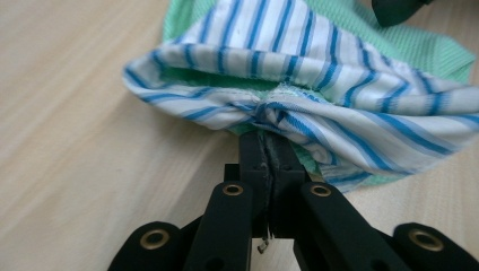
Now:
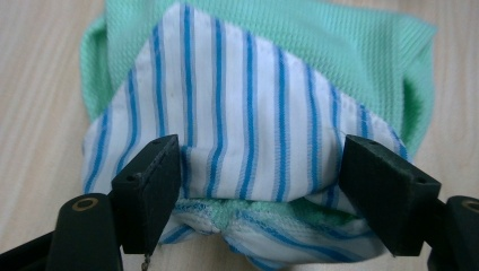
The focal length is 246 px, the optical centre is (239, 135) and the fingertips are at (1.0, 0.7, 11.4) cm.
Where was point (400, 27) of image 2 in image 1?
[442, 45]
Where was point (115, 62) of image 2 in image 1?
[201, 2]
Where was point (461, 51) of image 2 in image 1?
out of view
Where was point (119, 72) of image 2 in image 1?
[200, 10]
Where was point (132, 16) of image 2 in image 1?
out of view
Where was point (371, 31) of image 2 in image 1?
[415, 43]
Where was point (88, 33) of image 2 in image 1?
out of view
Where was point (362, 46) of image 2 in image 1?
[405, 54]
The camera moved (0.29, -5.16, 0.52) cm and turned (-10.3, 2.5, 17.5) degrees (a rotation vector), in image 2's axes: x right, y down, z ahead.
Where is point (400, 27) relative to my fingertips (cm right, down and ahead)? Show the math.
Same point in image 1: (442, 45)
Lens distortion: small
With the camera's turn undone = (442, 45) rotated by (10.3, -2.5, -17.5) degrees = (400, -67)
Parallax in y = -67 - 27 = -94 px
Pixels from centre = -67 - 135 = -202 px
Depth = (focal length * move down - pixels from centre * move ahead) / parallax = (246 * (-5.16) - (-202) * 0.52) / (-94) = (-1269.36 - (-105.04)) / (-94) = -1164.32 / (-94) = 12.4 cm
Right of the camera = (x - centre x) * depth / focal length = (400 - 239) * 12.4 / 246 = 8.1 cm
Down from the camera = (y - centre y) * depth / focal length = (27 - 135) * 12.4 / 246 = -5.4 cm
From the fingertips = (right, down, depth) - fingertips = (8.1, -5.4, 12.4) - (1.0, 0.7, 11.4) = (7.1, -6.1, 1.0) cm
If I closed now, would that point be between the fingertips? no
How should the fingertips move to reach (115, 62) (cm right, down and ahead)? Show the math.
Same point in image 1: (201, 2)
Lens distortion: small
With the camera's turn undone = (201, 2) rotated by (10.3, -2.5, -17.5) degrees = (134, -41)
Parallax in y = -41 - 62 = -103 px
Pixels from centre = -41 - 135 = -176 px
Depth = (focal length * move down - pixels from centre * move ahead) / parallax = (246 * (-5.16) - (-176) * 0.52) / (-103) = (-1269.36 - (-91.52)) / (-103) = -1177.84 / (-103) = 11.4 cm
Right of the camera = (x - centre x) * depth / focal length = (115 - 239) * 11.4 / 246 = -5.7 cm
Down from the camera = (y - centre y) * depth / focal length = (62 - 135) * 11.4 / 246 = -3.4 cm
From the fingertips = (right, down, depth) - fingertips = (-5.7, -3.4, 11.4) - (1.0, 0.7, 11.4) = (-6.7, -4.1, 0.0) cm
If I closed now, would that point be between the fingertips? no
